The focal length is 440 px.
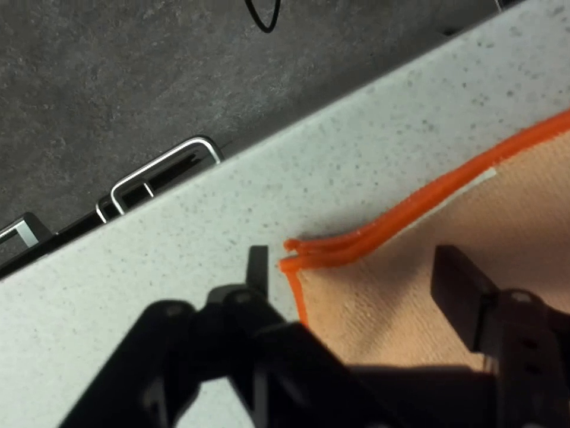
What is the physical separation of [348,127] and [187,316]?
95 mm

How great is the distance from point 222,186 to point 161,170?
0.649 ft

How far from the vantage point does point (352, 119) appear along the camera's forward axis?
166 millimetres

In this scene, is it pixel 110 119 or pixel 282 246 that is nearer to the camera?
pixel 282 246

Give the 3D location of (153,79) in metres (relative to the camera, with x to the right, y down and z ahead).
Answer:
(-0.361, -0.369, 1.182)

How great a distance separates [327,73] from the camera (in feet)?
3.44

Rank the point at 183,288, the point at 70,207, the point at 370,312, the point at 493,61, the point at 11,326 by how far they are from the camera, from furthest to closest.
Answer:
the point at 70,207, the point at 11,326, the point at 183,288, the point at 370,312, the point at 493,61

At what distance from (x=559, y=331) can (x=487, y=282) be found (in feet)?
0.07

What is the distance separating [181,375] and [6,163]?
163.0cm

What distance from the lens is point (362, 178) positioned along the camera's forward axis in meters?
0.17

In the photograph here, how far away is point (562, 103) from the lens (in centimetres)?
14.6

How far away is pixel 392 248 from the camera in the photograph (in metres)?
0.18

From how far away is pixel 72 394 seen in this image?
0.29 m

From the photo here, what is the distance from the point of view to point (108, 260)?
0.755 ft

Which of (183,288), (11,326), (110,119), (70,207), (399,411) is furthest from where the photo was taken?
(70,207)

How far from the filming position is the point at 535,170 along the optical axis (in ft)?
0.51

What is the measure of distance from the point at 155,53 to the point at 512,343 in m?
1.21

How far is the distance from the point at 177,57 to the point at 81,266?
3.332 ft

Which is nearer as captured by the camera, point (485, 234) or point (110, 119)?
point (485, 234)

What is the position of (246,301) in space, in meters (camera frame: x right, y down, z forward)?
(-0.011, 0.024, 0.120)

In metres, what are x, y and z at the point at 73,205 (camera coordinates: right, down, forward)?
(-0.715, -0.029, 1.448)

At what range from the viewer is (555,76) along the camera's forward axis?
0.471 ft

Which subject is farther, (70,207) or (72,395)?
(70,207)
